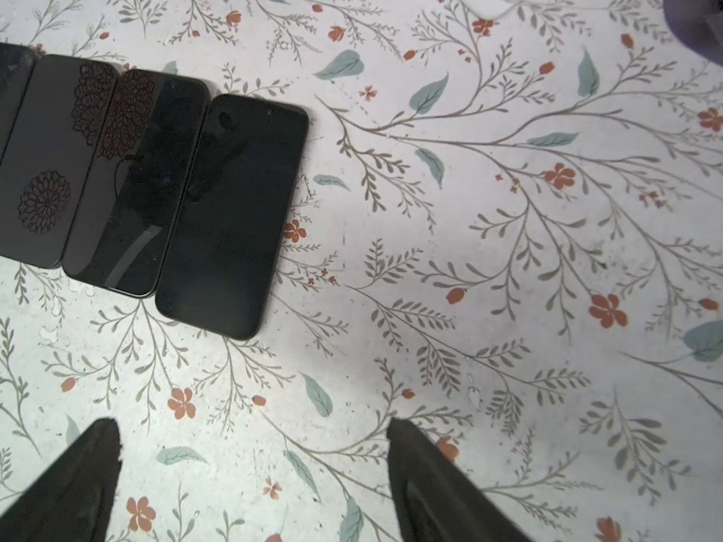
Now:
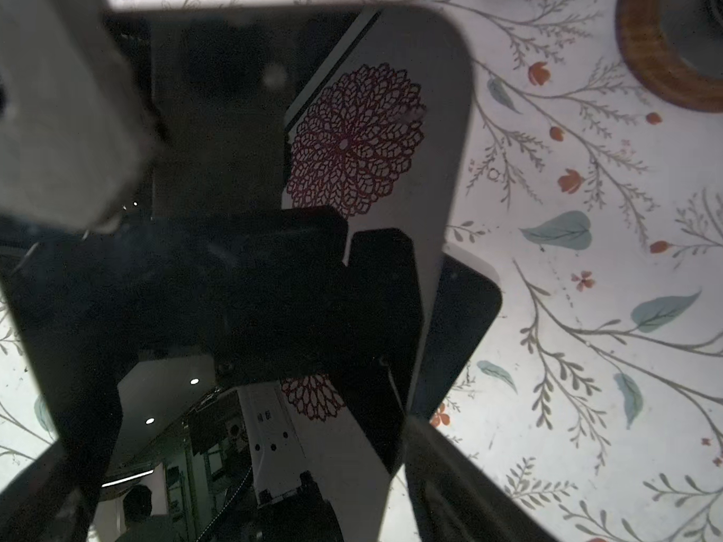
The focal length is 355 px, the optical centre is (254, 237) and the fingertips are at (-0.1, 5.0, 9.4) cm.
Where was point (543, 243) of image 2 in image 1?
[332, 78]
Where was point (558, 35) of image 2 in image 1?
out of view
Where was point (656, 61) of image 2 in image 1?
out of view
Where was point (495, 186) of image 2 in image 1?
[287, 52]
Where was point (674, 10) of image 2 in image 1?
out of view
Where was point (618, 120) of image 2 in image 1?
out of view
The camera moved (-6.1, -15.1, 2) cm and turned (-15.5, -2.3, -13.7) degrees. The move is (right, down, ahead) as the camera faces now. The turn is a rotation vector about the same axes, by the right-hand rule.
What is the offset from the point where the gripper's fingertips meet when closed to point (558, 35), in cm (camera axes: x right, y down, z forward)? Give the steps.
Match in image 1: out of view, so can't triangulate
Estimated depth ≈ 18.5 cm
Right of the camera ≈ 15.9 cm
Down from the camera ≈ -9.9 cm
Offset = (right, down, depth) - fingertips = (15.9, -9.9, 18.5) - (-0.1, 5.0, 9.4) = (16.0, -14.9, 9.1) cm
Between the fingers? no
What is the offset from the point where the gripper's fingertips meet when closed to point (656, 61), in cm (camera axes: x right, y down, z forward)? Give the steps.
Match in image 1: out of view, so can't triangulate
Estimated depth ≈ 17.2 cm
Right of the camera ≈ 19.6 cm
Down from the camera ≈ -8.0 cm
Offset = (right, down, depth) - fingertips = (19.6, -8.0, 17.2) - (-0.1, 5.0, 9.4) = (19.7, -13.0, 7.8) cm
Between the fingers? no
